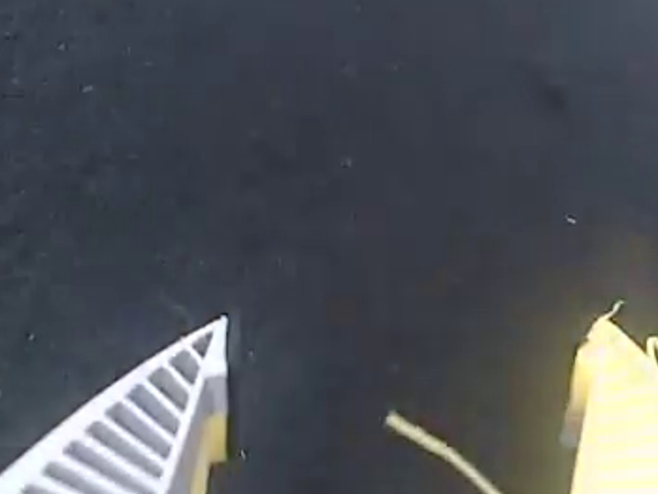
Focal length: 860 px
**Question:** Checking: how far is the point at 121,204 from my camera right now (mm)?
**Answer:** 209mm.

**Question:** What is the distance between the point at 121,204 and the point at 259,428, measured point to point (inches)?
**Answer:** 2.5in.

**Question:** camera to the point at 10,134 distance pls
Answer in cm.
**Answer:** 20.8cm.

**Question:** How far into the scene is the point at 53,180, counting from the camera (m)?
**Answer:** 0.206m.

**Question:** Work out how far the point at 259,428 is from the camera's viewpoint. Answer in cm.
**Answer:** 19.0cm.

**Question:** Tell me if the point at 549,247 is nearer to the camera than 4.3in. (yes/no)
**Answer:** No.

